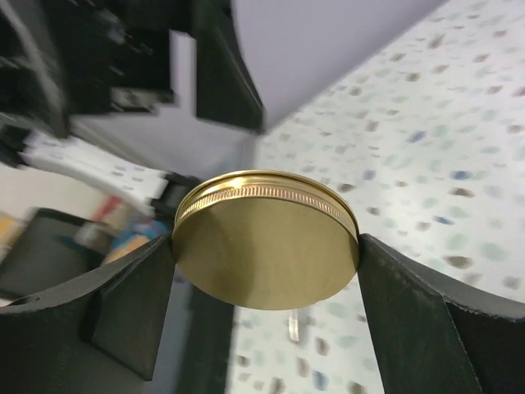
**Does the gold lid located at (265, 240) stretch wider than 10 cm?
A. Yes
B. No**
B

